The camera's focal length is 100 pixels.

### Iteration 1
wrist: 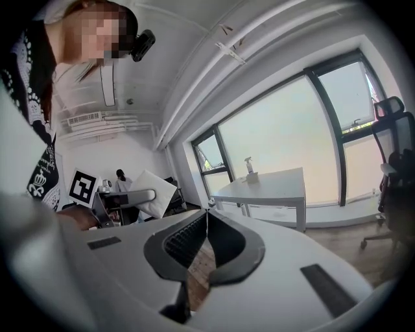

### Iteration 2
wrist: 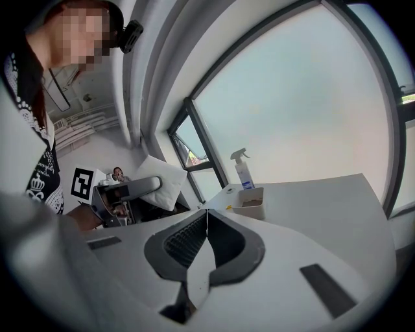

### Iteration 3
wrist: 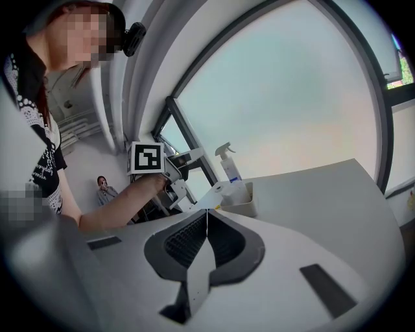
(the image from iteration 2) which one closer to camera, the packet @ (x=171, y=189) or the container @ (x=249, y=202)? the packet
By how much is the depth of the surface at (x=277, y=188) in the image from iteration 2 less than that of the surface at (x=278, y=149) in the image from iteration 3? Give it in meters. 0.24m
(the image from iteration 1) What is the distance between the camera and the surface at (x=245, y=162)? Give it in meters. 1.63m
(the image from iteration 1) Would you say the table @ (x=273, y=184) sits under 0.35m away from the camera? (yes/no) no
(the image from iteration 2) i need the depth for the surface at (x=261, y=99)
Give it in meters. 0.62m
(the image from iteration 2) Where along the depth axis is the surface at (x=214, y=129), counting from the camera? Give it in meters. 1.11m
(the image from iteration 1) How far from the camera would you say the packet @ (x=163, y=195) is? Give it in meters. 0.21m
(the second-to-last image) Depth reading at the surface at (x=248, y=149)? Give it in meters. 0.90m
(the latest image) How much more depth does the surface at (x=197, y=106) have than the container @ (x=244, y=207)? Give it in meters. 0.65m
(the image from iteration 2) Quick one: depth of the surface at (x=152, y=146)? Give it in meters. 2.21m
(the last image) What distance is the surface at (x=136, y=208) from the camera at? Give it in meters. 0.17m
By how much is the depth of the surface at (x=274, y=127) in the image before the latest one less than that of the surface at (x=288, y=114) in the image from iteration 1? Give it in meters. 0.32m
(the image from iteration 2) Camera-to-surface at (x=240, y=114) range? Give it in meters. 0.80m
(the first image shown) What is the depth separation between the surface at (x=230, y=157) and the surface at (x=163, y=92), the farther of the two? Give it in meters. 0.30m
